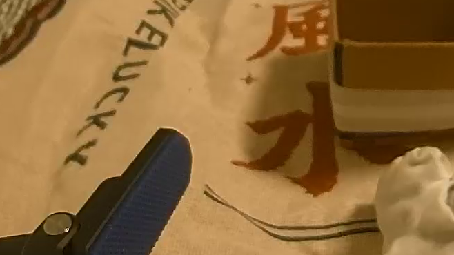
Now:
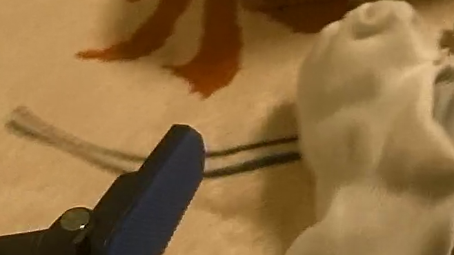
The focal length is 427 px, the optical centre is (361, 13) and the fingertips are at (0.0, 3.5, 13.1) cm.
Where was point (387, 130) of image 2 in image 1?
[422, 210]
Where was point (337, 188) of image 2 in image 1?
[395, 239]
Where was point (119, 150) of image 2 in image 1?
[262, 220]
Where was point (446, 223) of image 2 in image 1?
out of view
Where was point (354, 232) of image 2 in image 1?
out of view
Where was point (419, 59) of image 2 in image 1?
[442, 177]
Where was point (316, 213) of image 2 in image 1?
[382, 252]
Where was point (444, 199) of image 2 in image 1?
[449, 243]
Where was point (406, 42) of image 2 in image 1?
[436, 169]
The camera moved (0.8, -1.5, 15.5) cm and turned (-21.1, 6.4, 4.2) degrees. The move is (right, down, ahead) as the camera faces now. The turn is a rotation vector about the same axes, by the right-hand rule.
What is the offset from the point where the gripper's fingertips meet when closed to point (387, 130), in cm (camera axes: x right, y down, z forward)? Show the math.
In image 1: (422, 210)
Lens distortion: too large to triangulate
Estimated depth ≈ 13.6 cm
Right of the camera = (x − centre x) × depth / focal length = (387 − 361) × 13.6 / 427 = 0.8 cm
Down from the camera = (y − centre y) × depth / focal length = (130 − 13) × 13.6 / 427 = 3.7 cm
Offset = (right, down, depth) − fingertips = (0.8, 3.7, 13.6) − (0.0, 3.5, 13.1) = (0.8, 0.2, 0.5) cm
Would the fingertips close on that exact spot? yes
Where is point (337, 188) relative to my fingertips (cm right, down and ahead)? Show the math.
In image 1: (395, 239)
Lens distortion: too large to triangulate
Estimated depth ≈ 14.1 cm
Right of the camera ≈ -0.8 cm
Down from the camera ≈ 6.2 cm
Offset = (right, down, depth) − fingertips = (-0.8, 6.2, 14.1) − (0.0, 3.5, 13.1) = (-0.8, 2.7, 1.0) cm
Would the fingertips close on that exact spot? no
